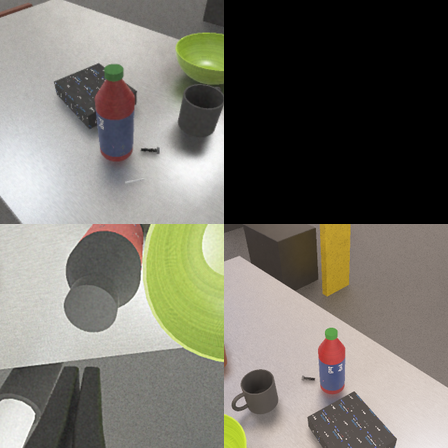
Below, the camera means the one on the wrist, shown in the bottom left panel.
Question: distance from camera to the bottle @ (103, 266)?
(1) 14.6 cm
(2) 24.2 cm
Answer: 1

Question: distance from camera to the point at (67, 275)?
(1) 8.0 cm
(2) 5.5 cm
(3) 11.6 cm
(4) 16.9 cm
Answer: 4

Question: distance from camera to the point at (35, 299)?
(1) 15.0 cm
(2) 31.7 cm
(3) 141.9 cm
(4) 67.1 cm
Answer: 2

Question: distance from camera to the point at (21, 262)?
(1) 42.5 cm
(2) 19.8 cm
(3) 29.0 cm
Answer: 3

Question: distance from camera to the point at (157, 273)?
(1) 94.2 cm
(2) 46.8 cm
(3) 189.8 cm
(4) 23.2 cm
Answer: 4

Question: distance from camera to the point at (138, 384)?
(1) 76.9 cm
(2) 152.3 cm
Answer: 2

